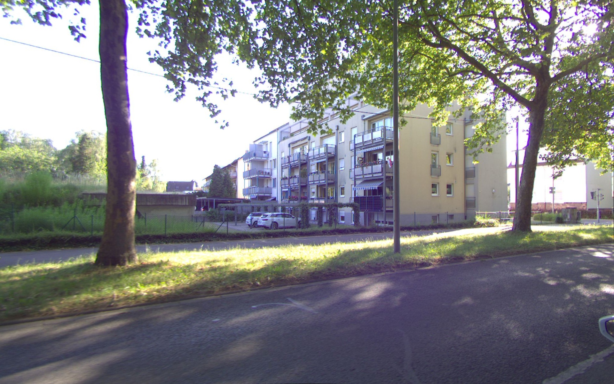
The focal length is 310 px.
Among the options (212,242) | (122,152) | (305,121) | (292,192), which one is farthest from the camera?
(292,192)

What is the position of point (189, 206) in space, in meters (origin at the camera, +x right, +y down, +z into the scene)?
(-6.82, 0.68, 17.84)

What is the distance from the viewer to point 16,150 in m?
62.1

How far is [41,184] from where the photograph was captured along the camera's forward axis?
50.9 feet

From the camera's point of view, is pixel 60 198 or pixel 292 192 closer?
pixel 60 198

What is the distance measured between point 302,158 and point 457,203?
1813cm

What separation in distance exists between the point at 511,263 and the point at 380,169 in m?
18.5

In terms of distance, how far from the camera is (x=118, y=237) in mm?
6037

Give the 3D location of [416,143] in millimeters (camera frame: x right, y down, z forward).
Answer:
(9227, -4192, 27170)

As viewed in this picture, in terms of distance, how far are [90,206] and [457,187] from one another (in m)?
28.6

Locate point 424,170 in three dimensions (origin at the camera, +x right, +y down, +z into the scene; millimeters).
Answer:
(10047, -2016, 27524)

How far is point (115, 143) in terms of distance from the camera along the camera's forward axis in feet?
19.0

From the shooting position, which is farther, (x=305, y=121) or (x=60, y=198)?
(x=60, y=198)

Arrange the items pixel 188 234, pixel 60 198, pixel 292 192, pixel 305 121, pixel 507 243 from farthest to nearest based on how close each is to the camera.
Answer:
pixel 292 192 → pixel 60 198 → pixel 188 234 → pixel 507 243 → pixel 305 121

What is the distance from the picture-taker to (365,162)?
2929 centimetres

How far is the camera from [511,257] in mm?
8228

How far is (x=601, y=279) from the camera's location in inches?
241

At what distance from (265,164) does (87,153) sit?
29.5 metres

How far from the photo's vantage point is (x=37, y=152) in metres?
68.2

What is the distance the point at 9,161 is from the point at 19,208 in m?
62.3

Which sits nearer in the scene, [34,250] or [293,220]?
[34,250]

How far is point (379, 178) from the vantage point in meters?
26.4

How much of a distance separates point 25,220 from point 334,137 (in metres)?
26.3
